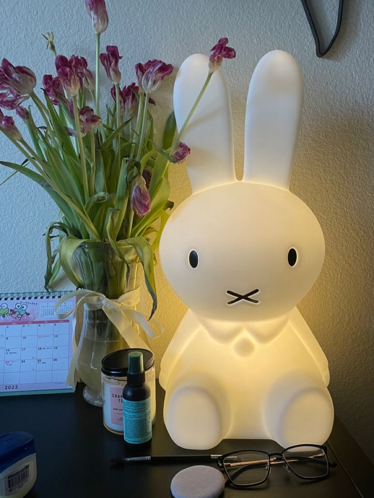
Q: How long is the glass vase at x=97, y=322, measured along its longest visible side in m? No need to be exact.
A: 0.22 m
Q: Can I get the width of the candle jar in m? No need to be exact.
A: 0.07 m
Q: The dark glass dropper bottle length in m? No need to be exact.
A: 0.12 m
Q: The candle jar length in m? No need to be exact.
A: 0.11 m
Q: the white bunny lamp how wide
Measure in m. No need to be exact.
A: 0.20 m
Q: Let's figure out how wide the dark glass dropper bottle is. Measure in m. No need to be exact.
A: 0.03 m
Q: Give the true size of the white bunny lamp along its longest axis. Measure in m. No need to be exact.
A: 0.47 m
